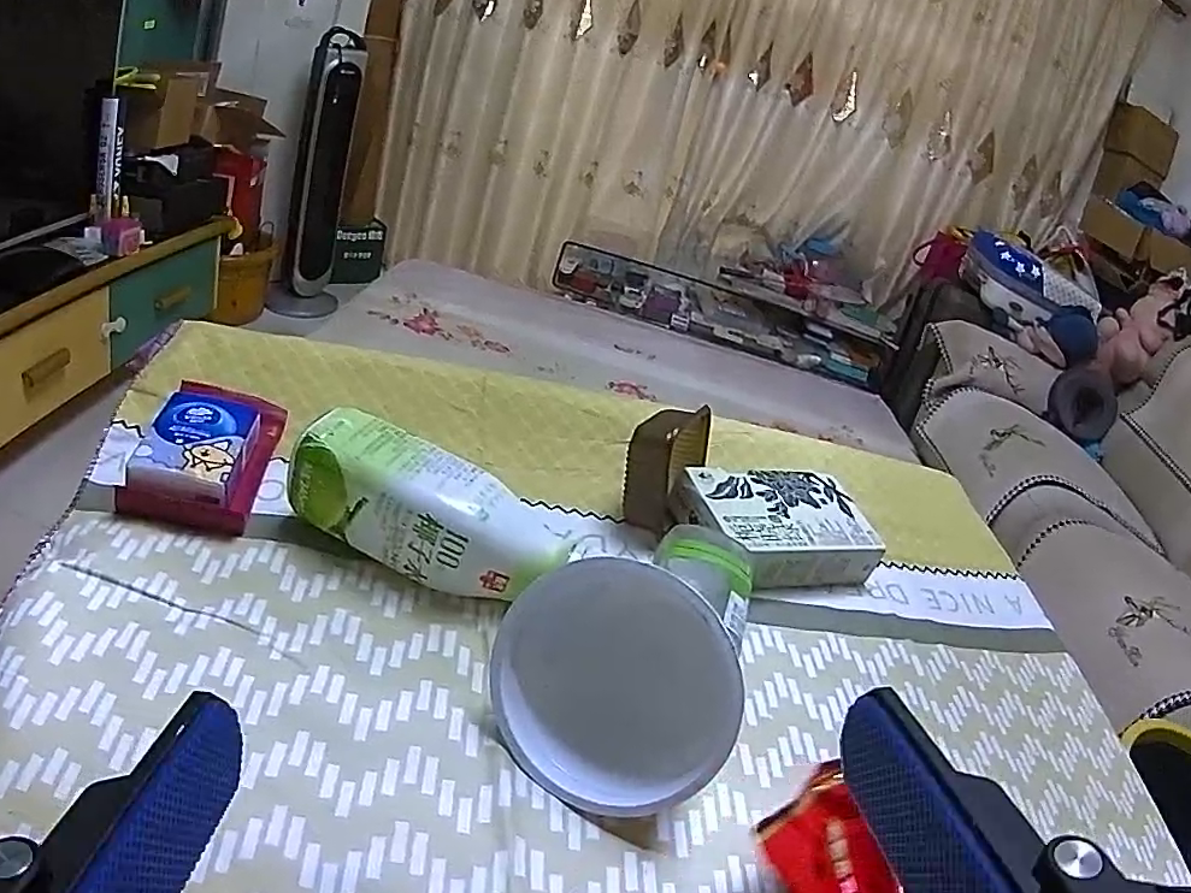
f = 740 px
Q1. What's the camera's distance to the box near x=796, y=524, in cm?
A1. I'd say 41.3 centimeters.

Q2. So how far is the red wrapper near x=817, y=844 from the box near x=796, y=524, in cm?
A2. I'd say 23.5 centimeters.

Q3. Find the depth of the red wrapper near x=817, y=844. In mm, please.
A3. 208 millimeters, roughly.

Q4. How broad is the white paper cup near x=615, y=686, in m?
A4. 0.095 meters wide.

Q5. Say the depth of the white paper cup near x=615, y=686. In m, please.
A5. It's about 0.265 meters away.

